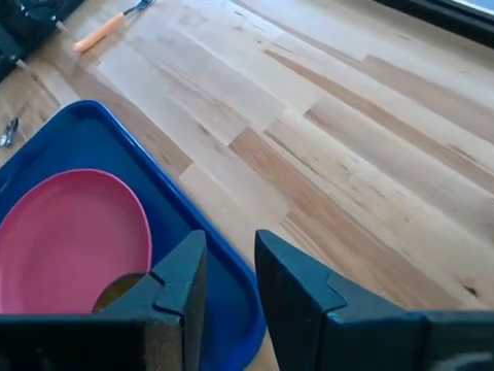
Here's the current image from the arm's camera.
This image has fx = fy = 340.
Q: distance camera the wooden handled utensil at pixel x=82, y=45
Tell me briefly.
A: The wooden handled utensil at pixel x=82, y=45 has a depth from the camera of 24.1 inches.
